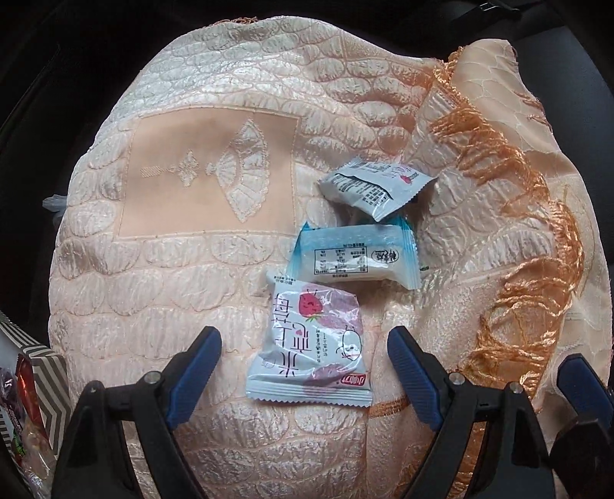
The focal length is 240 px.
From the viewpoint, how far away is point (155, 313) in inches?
4.49

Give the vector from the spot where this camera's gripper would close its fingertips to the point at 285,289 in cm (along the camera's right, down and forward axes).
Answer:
(-1.0, -2.1, 0.0)

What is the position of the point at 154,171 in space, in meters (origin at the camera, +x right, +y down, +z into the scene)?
(-0.107, -0.066, 0.136)

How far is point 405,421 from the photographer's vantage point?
0.09 metres

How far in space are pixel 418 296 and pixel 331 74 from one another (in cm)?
22.2

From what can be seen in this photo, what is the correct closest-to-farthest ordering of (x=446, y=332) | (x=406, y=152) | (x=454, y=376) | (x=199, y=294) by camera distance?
(x=454, y=376), (x=446, y=332), (x=199, y=294), (x=406, y=152)

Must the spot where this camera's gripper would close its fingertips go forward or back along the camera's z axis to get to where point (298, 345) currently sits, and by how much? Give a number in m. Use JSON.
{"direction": "back", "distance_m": 0.019}

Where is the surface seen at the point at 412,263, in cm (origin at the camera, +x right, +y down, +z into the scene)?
(6.8, 0.0, 13.7)

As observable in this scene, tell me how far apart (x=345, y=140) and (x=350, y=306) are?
144 millimetres

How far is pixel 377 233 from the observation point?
13.8cm

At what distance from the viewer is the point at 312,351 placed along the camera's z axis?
111mm

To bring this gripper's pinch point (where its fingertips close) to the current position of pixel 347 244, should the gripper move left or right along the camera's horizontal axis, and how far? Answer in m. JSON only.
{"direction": "right", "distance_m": 0.027}

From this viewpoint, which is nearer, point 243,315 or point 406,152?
point 243,315

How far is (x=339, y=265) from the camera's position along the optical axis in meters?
0.14

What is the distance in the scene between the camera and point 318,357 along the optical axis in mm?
109

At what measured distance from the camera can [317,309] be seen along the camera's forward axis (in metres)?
0.13

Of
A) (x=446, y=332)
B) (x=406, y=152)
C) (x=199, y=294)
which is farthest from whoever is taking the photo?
(x=406, y=152)

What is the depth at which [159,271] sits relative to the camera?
125 mm

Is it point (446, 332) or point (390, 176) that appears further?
point (390, 176)

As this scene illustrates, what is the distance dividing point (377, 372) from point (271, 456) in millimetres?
77

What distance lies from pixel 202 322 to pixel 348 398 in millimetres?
90

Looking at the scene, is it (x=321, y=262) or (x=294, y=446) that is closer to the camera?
(x=294, y=446)

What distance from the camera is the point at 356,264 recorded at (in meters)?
0.14

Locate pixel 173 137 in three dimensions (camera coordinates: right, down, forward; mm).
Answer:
(-95, -93, 136)

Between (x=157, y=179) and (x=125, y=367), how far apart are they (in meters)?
0.13

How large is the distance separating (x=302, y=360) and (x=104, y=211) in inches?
6.52

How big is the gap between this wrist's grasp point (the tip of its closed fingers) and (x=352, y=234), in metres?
0.06
